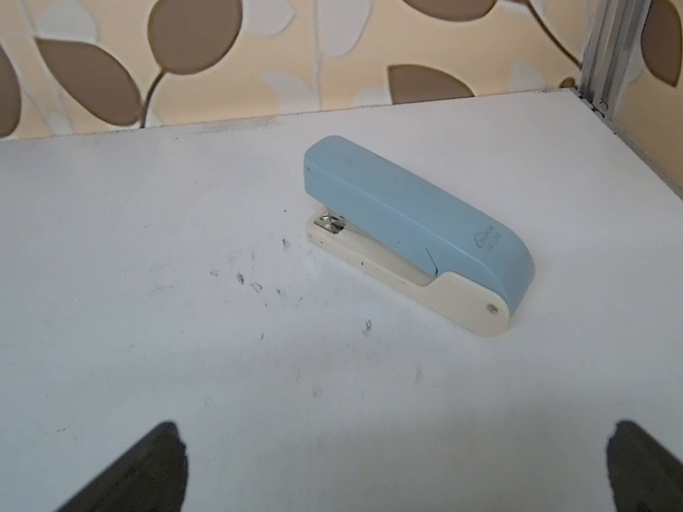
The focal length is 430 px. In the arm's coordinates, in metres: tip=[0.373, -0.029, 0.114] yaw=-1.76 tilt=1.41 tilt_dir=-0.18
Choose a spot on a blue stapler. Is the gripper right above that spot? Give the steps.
Blue stapler: at (401, 229)
Where the gripper would land: below the image
Error right in the image ≈ 0.003 m
Error up in the image ≈ 0.139 m
Image right, in the arm's axes = (cos(yaw), sin(yaw)) = (cos(-1.76), sin(-1.76)) = (-0.188, -0.982)
Image up, in the arm's axes = (-sin(yaw), cos(yaw)) = (0.982, -0.188)
Move = error right × image right + error up × image up = 0.003 × (-0.188, -0.982) + 0.139 × (0.982, -0.188) = (0.136, -0.029) m
New position = tip + move = (0.373, -0.029) + (0.136, -0.029) = (0.509, -0.058) m
Length of the move = √(0.136² + (-0.029)²) = 0.139 m
Lined up (within 0.02 m)? 0.139 ≥ 0.02, so no
